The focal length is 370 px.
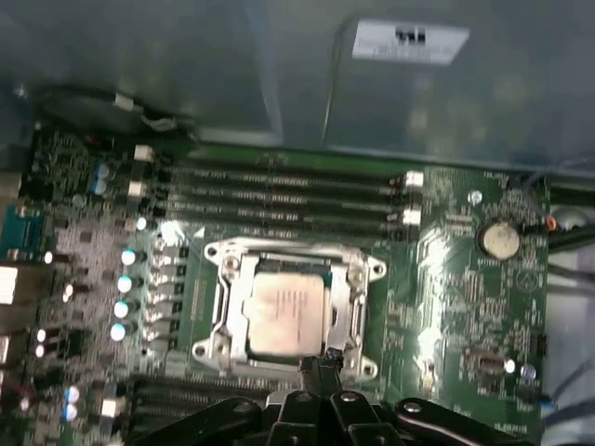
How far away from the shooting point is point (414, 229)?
0.194 m

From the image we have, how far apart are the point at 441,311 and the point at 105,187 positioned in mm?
203

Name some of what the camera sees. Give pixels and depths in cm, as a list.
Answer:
- round silver coin battery (499, 238): 20.4 cm
- cpu (289, 311): 20.0 cm
- green motherboard (456, 308): 20.7 cm

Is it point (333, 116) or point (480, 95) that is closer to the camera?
point (480, 95)

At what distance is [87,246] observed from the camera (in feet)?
0.699

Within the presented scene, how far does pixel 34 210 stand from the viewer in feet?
0.701

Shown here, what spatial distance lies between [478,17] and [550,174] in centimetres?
15.5

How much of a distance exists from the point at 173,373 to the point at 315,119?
15.7 cm

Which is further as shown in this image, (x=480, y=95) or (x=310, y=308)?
(x=310, y=308)

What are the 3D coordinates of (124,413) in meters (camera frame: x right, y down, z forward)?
(-0.090, 0.097, 0.191)

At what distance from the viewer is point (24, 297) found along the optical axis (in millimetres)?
191

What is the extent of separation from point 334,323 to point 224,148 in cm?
11.8

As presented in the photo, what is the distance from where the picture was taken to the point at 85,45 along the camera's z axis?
13.1 cm

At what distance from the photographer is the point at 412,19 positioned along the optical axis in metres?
0.096

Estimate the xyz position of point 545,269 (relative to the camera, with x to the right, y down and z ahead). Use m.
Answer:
(0.142, 0.024, 0.209)

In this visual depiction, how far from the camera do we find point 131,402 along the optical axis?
0.194 metres

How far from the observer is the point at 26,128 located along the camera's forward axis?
0.584 feet

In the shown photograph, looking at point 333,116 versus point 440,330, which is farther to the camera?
point 440,330
